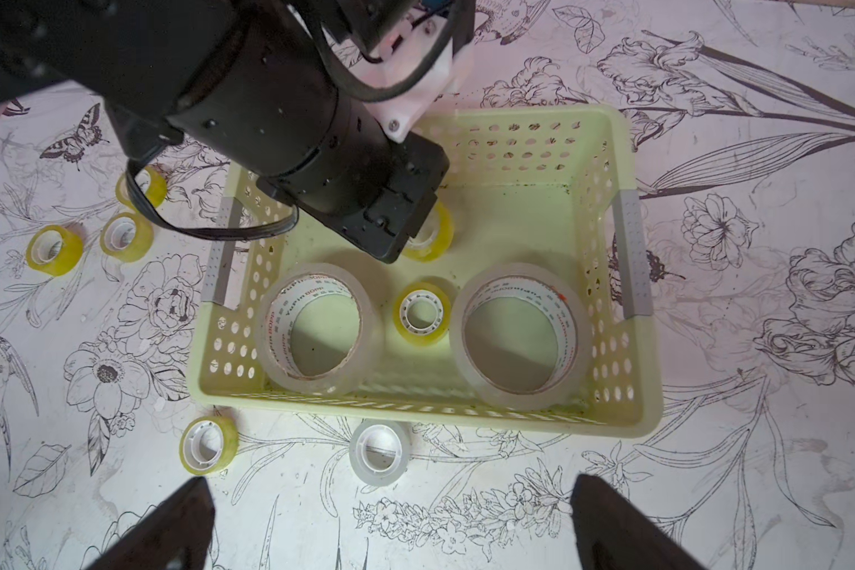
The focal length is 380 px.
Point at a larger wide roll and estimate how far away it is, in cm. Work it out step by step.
Pixel: (523, 282)
Endpoints: (449, 337), (591, 337)
Span in the image = 591 - 449 = 142 px
True span ≈ 9.7 cm
Distance from the camera = focal length * true span / span in the image = 380 * 9.7 / 142 = 26.0 cm
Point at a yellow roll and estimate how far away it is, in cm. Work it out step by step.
Pixel: (55, 247)
Endpoints: (31, 239), (77, 262)
Span in the image = sqrt((77 - 31)^2 + (262 - 239)^2) = 51 px
True span ≈ 5.4 cm
Distance from the camera = focal length * true span / span in the image = 380 * 5.4 / 51 = 40.2 cm
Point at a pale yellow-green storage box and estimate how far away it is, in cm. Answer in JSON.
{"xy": [538, 182], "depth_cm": 34.7}
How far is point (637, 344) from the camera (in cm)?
22.3
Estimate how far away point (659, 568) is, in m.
0.067
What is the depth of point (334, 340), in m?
0.334
